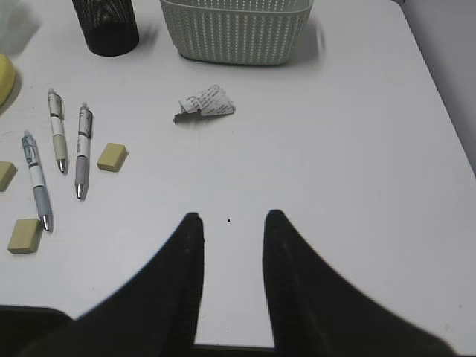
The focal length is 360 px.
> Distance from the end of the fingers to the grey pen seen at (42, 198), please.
31.7 centimetres
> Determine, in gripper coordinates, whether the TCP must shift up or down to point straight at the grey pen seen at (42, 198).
Down
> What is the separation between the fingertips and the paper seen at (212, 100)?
33.8 centimetres
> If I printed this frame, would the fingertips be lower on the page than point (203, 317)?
No
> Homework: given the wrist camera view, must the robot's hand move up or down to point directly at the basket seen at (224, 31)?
Up
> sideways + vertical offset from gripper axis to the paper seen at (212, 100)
Left 2.2 centimetres, then down 3.9 centimetres
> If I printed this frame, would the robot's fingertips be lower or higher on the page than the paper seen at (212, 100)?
Lower
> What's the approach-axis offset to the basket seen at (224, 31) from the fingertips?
38.9 centimetres
